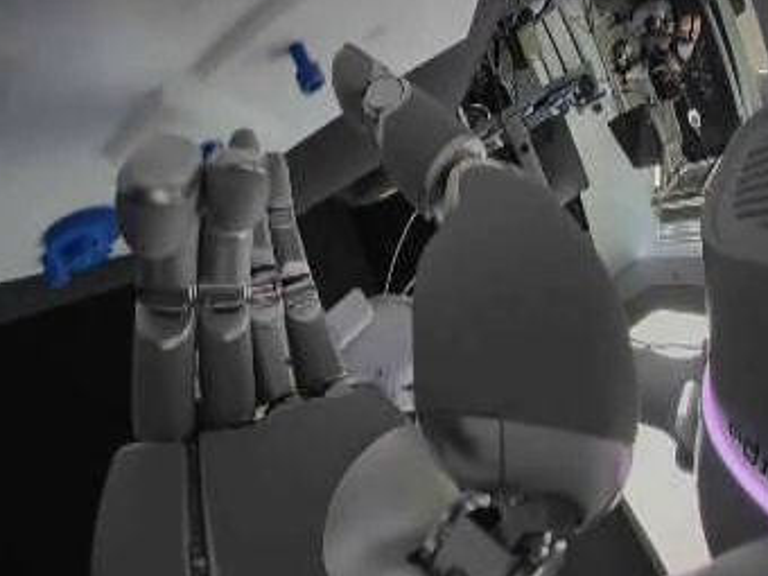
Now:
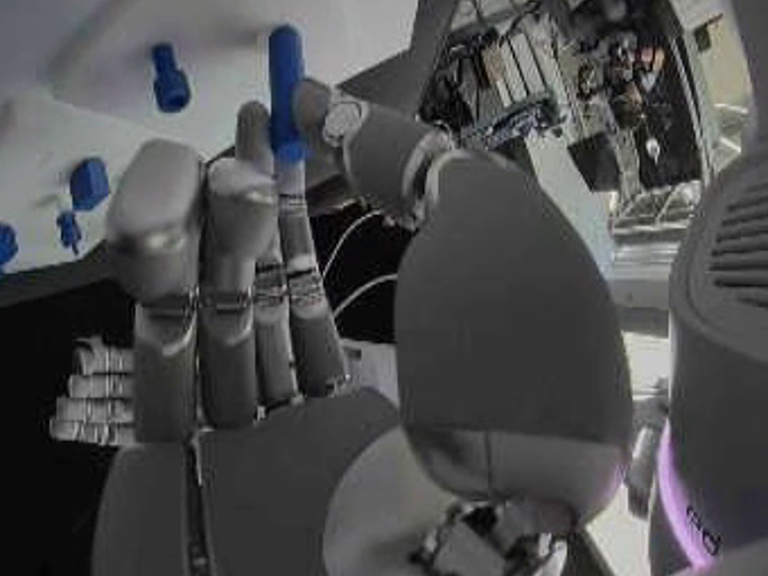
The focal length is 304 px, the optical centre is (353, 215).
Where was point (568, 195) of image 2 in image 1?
[609, 173]
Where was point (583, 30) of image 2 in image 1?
[617, 1]
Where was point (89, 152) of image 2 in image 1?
[207, 137]
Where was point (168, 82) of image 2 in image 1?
[305, 71]
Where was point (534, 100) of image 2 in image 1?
[571, 77]
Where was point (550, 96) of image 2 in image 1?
[588, 71]
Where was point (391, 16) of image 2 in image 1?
[452, 13]
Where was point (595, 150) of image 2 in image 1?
[636, 124]
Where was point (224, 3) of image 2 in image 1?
[346, 10]
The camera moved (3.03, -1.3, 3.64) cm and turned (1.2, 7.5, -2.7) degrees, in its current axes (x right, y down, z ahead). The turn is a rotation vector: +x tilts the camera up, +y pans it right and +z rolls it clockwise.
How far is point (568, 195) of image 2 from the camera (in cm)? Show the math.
Same point in image 1: (609, 173)
Lens distortion: too large to triangulate
Depth by eye: about 306.1 cm
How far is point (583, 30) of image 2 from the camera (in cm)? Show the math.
Same point in image 1: (617, 1)
Lens distortion: too large to triangulate
Depth by eye: about 163.9 cm
